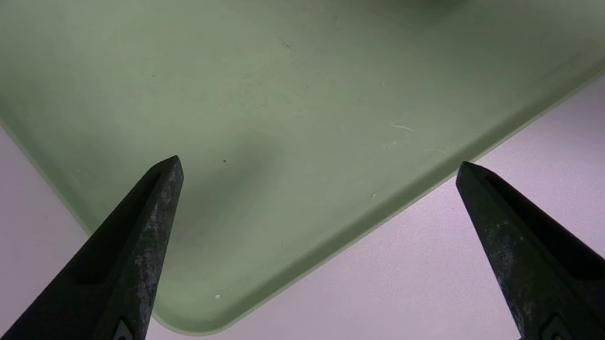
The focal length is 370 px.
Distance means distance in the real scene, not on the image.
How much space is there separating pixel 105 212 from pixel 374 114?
7.00 inches

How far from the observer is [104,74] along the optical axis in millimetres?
213

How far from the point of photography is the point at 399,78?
23.9cm

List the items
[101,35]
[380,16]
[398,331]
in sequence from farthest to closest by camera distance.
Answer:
[398,331]
[380,16]
[101,35]

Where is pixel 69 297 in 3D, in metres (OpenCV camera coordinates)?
(-0.045, 0.025, 0.068)

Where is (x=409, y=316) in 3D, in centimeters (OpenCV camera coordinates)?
(7.5, 10.3, 25.7)

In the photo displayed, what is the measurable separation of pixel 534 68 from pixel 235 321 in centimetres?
25.8

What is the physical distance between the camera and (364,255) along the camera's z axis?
248 mm

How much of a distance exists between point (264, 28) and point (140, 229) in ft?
0.560

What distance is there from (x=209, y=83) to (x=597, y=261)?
0.653 ft

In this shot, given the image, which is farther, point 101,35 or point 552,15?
point 552,15

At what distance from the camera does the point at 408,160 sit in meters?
0.245

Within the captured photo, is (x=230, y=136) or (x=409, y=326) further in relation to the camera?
(x=409, y=326)

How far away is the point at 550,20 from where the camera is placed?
9.88 inches

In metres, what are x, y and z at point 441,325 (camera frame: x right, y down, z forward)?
(0.099, 0.111, 0.261)

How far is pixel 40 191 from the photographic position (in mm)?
215

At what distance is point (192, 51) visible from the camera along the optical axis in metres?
0.220

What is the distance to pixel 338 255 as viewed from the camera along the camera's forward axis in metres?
0.245

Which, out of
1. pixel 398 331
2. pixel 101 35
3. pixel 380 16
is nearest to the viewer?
pixel 101 35

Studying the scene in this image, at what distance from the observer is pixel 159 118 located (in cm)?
22.0
